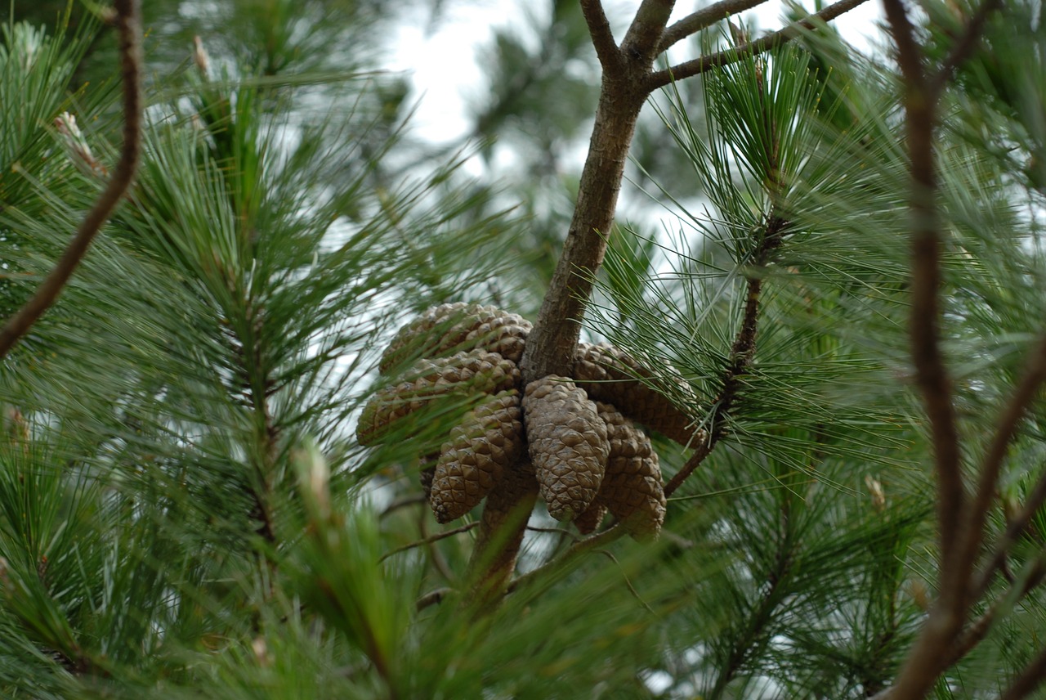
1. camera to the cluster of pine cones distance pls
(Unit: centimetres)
Roughly 95.8cm from the viewpoint.
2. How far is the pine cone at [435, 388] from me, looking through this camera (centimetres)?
Estimated at 93.8cm.
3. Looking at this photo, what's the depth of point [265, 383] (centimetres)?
About 91.2cm from the camera.
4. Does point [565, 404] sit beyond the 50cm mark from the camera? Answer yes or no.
Yes
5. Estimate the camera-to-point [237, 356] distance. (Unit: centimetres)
I'd say 91.1cm.
